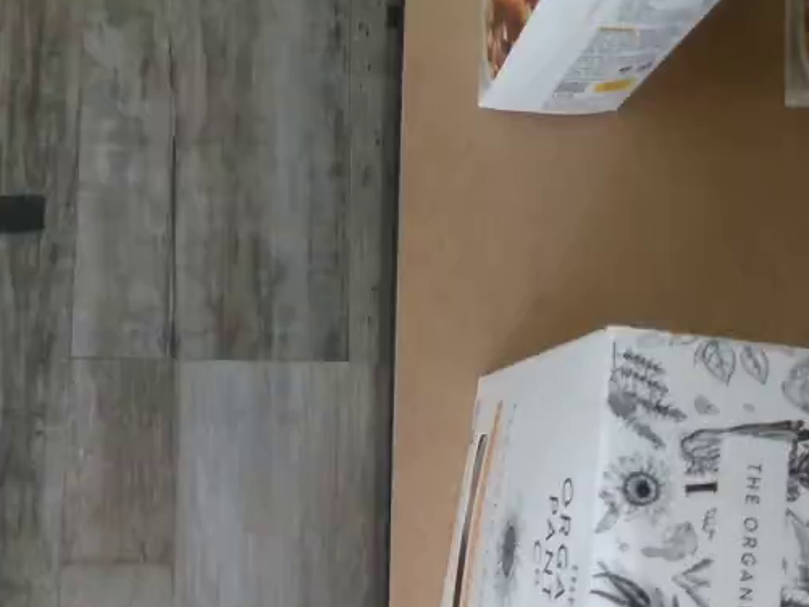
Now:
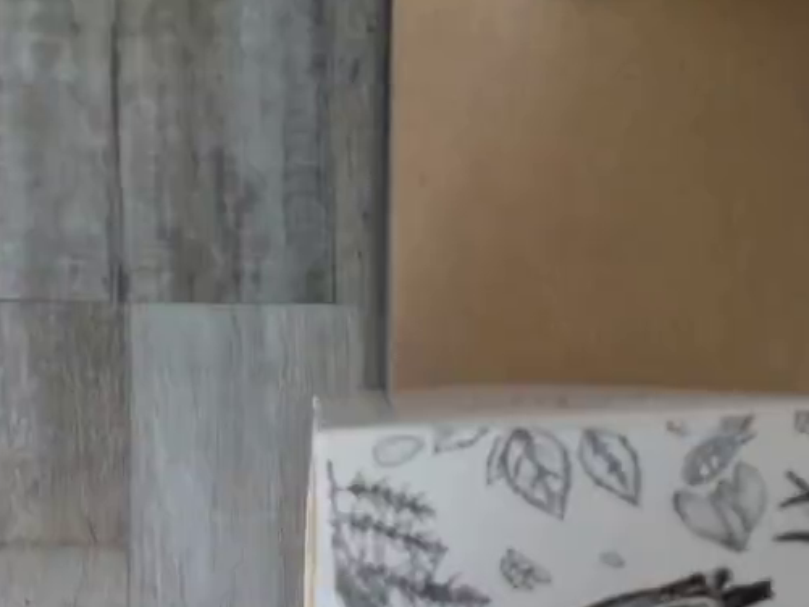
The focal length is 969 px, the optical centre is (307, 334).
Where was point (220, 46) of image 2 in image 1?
[258, 155]
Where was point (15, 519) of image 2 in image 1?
[79, 540]
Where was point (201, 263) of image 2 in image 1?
[239, 328]
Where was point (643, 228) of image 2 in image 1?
[594, 296]
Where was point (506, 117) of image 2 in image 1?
[486, 210]
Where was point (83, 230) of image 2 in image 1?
[143, 300]
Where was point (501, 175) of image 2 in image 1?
[483, 254]
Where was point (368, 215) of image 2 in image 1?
[377, 290]
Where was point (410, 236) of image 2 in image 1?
[413, 300]
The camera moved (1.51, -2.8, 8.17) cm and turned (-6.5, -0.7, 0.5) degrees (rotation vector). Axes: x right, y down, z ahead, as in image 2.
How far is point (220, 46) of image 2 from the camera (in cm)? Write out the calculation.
In image 1: (258, 155)
Lens distortion: small
Without the rotation = (258, 155) rotated by (6.5, 0.7, -0.5) degrees = (267, 39)
Parallax in x = 267 - 220 = 47 px
Pixels from centre = 267 - 307 = -40 px
Depth = (focal length · move right - pixels from centre · move ahead) / parallax = (969 · 1.51 - (-40) · 8.17) / 47 = (1463.19 - (-326.8)) / 47 = 1789.99 / 47 = 38.1 cm
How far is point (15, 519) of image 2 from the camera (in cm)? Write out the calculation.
In image 1: (79, 540)
Lens distortion: small
Without the rotation = (79, 540) rotated by (6.5, 0.7, -0.5) degrees = (97, 429)
Parallax in y = 429 - 519 = -90 px
Pixels from centre = 429 - 334 = 95 px
Depth = (focal length · move down - pixels from centre · move ahead) / parallax = (969 · (-2.8) - 95 · 8.17) / (-90) = (-2713.2 - 776.15) / (-90) = -3489.35 / (-90) = 38.8 cm
